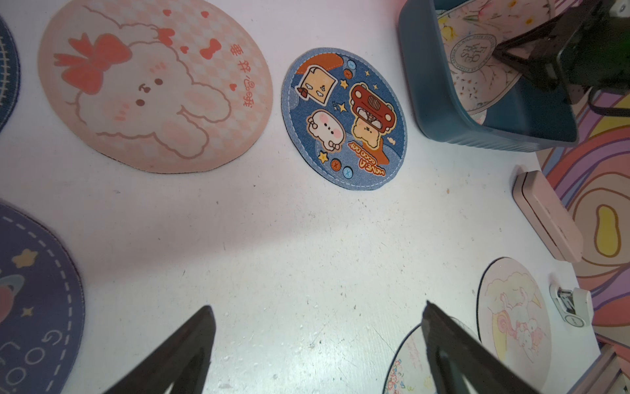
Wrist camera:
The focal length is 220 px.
in-plane offset from the gripper's centerline to the pink bunny coaster seen at [156, 78] = left: 14 cm, up: 8 cm
remaining end effector advance to the pink bunny coaster seen at [156, 78] = 16 cm
